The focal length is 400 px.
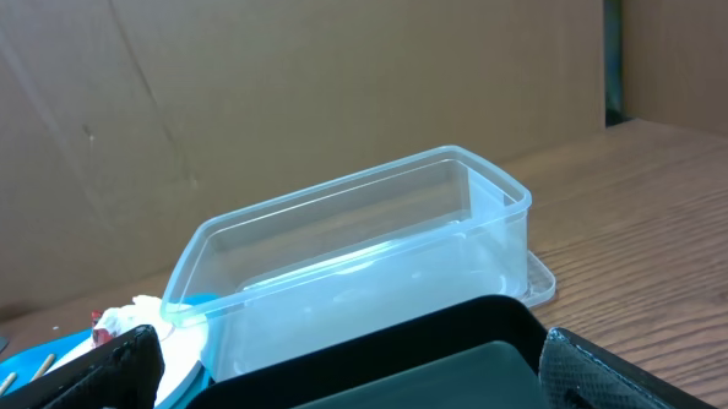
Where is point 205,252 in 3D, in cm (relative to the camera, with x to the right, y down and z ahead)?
(-16.9, 5.2, 41.7)

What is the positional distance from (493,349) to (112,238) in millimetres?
558

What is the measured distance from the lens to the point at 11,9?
46.4 cm

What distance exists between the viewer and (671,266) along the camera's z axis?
1.134ft

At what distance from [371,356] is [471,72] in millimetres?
451

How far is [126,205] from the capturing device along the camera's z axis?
1.880 feet

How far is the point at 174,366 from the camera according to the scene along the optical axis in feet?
1.260

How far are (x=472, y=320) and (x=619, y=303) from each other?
0.122 m

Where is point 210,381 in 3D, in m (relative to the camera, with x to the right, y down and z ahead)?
(-0.137, 0.158, 0.349)

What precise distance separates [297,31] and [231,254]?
30.8cm

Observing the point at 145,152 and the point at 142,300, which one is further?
the point at 145,152

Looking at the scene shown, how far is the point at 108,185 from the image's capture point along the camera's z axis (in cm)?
55.8

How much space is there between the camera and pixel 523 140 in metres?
0.649

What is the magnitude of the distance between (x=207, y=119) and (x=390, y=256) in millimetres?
383

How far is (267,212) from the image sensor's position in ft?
1.499

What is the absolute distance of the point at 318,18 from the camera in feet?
1.742

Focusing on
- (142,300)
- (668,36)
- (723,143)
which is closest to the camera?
(142,300)

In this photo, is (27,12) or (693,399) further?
(27,12)

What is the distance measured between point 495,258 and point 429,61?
14.20 inches

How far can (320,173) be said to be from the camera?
0.610 metres

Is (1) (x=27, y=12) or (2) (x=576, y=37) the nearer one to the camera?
(1) (x=27, y=12)

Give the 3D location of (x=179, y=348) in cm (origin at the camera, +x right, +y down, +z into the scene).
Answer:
(-19.3, 15.1, 40.8)

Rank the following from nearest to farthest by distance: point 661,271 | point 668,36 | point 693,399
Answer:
point 693,399 < point 661,271 < point 668,36
